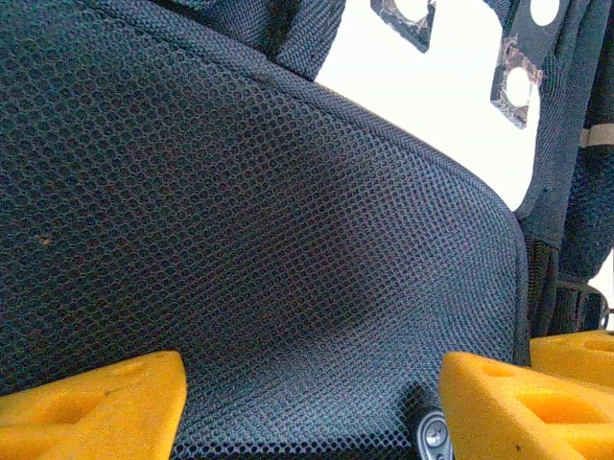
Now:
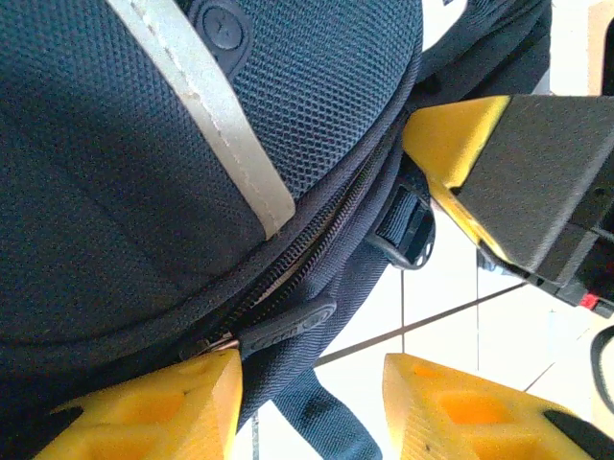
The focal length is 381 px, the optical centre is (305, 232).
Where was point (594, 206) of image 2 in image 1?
out of view
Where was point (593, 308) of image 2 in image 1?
out of view
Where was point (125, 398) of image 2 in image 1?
on the gripper
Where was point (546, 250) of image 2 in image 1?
out of view
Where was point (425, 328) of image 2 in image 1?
out of view
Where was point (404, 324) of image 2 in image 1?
out of view
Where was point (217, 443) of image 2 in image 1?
on the gripper
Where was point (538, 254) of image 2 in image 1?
out of view
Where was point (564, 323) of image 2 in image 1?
out of view
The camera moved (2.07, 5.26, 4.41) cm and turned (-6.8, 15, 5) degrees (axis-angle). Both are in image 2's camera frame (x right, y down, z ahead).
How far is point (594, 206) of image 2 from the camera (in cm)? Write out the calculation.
Same point in image 1: out of view, so can't triangulate
Depth ≈ 11.7 cm
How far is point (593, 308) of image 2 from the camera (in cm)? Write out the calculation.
Same point in image 1: out of view, so can't triangulate
Depth ≈ 13.6 cm
